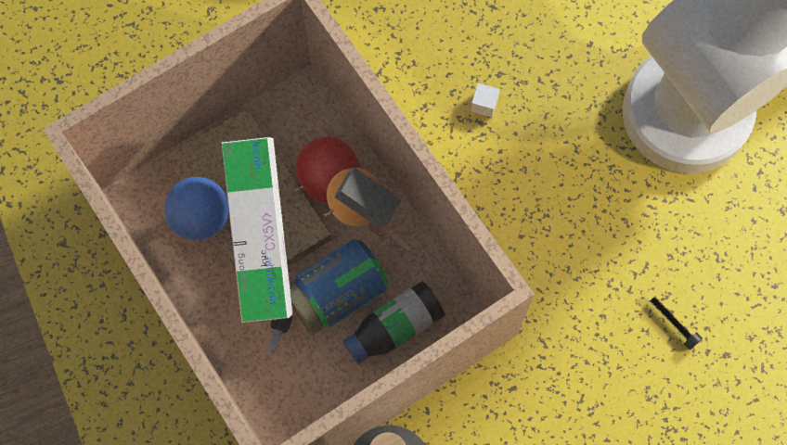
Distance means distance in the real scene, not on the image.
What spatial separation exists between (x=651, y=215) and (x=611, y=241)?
0.177 ft

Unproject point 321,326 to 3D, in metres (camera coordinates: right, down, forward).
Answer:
(-0.074, 0.107, 1.248)

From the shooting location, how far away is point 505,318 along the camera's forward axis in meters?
1.144

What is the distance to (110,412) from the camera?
4.147 ft

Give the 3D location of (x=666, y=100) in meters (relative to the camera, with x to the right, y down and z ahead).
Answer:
(0.289, -0.129, 1.286)

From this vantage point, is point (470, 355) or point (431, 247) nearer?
point (470, 355)

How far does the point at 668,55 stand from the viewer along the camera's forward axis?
3.931ft

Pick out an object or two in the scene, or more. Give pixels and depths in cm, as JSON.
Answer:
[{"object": "key", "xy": [390, 234], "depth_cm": 131.6}, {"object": "block", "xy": [367, 197], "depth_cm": 120.3}]

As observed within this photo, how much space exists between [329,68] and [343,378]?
0.331 meters

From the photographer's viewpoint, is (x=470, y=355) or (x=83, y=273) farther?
(x=83, y=273)

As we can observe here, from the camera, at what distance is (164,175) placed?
4.401 ft

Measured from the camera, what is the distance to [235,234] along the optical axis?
119.9cm

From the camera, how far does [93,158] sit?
4.139 ft

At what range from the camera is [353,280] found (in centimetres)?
123.8

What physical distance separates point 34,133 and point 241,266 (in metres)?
0.332

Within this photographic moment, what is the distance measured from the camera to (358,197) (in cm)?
119.9

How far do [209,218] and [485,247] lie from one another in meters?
0.296
